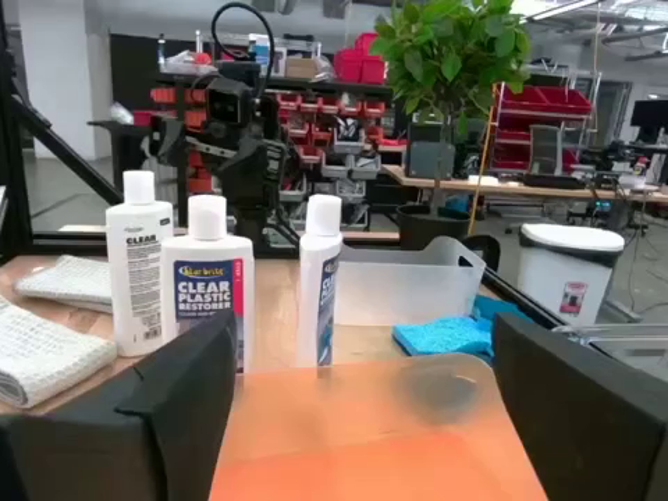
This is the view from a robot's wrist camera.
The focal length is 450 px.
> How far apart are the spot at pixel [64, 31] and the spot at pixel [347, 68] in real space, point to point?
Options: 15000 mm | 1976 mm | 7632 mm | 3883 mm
3883 mm
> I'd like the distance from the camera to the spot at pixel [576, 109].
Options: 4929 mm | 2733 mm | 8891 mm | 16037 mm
4929 mm
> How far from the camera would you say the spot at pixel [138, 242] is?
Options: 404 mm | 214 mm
404 mm
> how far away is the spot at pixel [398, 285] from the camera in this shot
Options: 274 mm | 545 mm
545 mm
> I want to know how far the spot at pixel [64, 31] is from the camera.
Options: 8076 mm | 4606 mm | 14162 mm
4606 mm
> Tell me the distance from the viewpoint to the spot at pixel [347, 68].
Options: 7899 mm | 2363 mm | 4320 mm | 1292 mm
2363 mm
